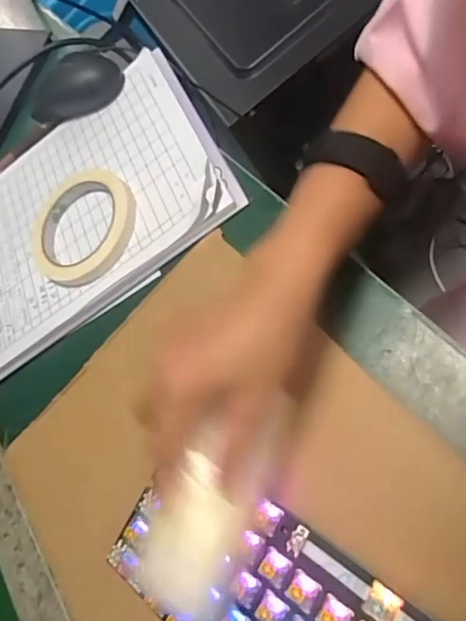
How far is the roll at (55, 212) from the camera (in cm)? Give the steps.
Edge pixels: (83, 171), (83, 285)
Actual span ≈ 9.9 cm
Span in pixels = 285 − 171 = 114 px
Focal length ≈ 490 px
Depth = focal length × actual span ÷ span in pixels = 490 × 9.9 ÷ 114 = 42.6 cm
